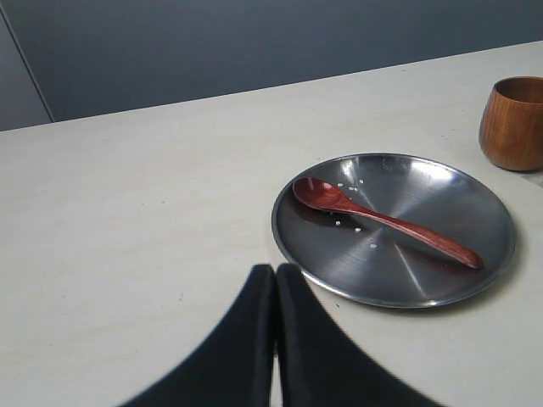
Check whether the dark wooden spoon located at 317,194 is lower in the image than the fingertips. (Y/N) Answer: N.
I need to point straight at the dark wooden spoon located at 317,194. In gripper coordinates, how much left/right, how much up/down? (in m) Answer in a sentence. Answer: The in-plane displacement from the gripper axis to the dark wooden spoon located at 317,194 amounts to 0.045 metres right and 0.079 metres down.
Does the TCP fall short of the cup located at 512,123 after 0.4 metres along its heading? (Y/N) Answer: N.
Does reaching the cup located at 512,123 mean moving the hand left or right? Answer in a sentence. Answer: To center on the cup located at 512,123, the arm must translate right.
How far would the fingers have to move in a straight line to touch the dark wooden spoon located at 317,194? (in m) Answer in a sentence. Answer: The Euclidean distance from the gripper fingertips to the dark wooden spoon located at 317,194 is 0.290 metres.
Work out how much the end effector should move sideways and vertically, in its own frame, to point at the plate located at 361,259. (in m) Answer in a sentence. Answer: In the gripper's frame, pointing the fingers straight at the plate located at 361,259 calls for a shift of 0.073 metres right and 0.106 metres down.
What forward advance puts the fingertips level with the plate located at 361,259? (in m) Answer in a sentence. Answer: Counting only the direction the gripper points, the plate located at 361,259 is ahead of the jaw tips by 0.200 metres.
